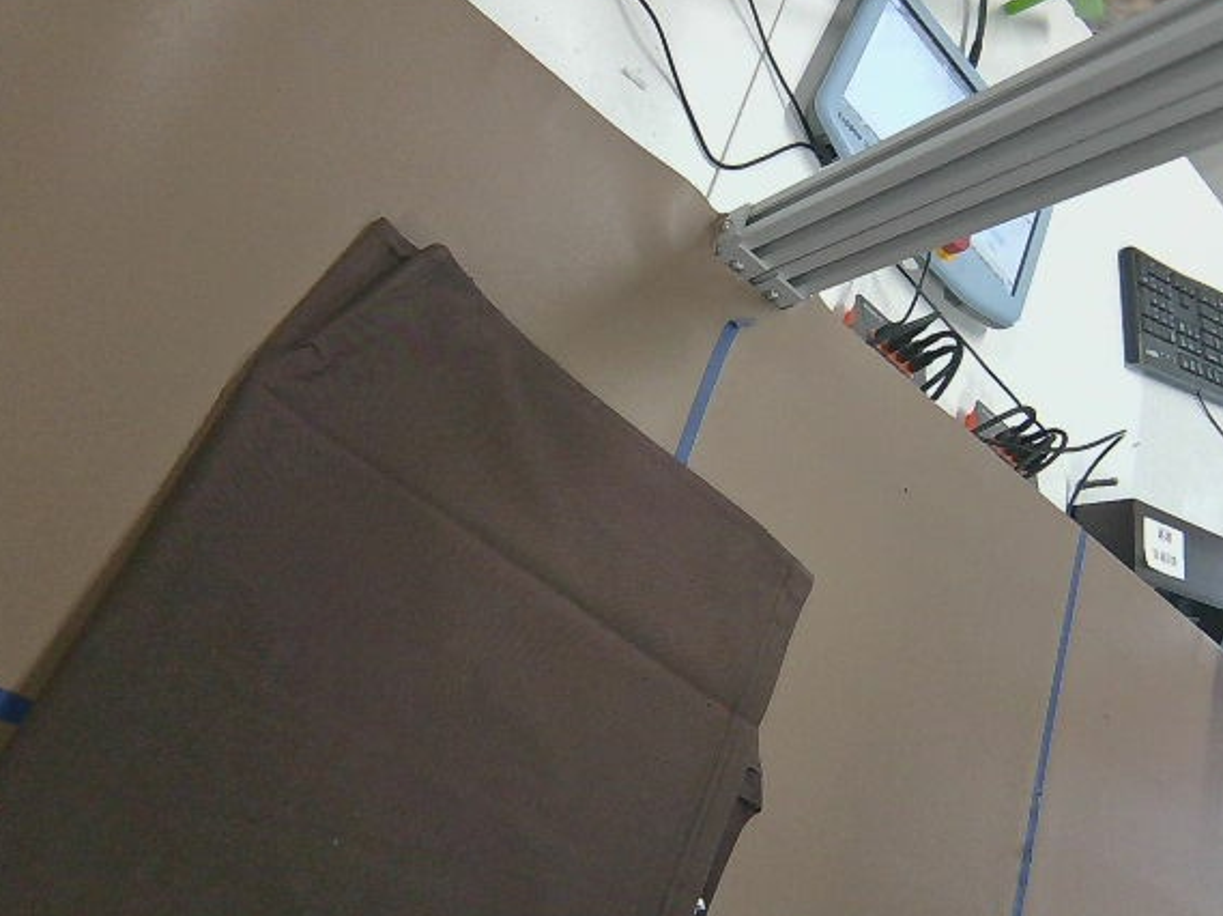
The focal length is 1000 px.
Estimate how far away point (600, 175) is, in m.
0.578
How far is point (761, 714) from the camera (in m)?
0.593
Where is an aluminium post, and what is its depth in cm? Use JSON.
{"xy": [1060, 110], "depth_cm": 45.2}
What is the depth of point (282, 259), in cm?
45.7
